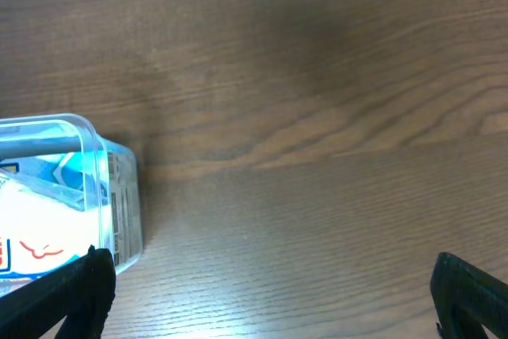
How much more must the gripper move forward for its fingers to be level with the container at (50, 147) in cm? No need to be exact. Answer: 18 cm
Tell me the sideways offset of the container relative to the end effector. Give it in cm. No need to be exact. Answer: Left: 19 cm
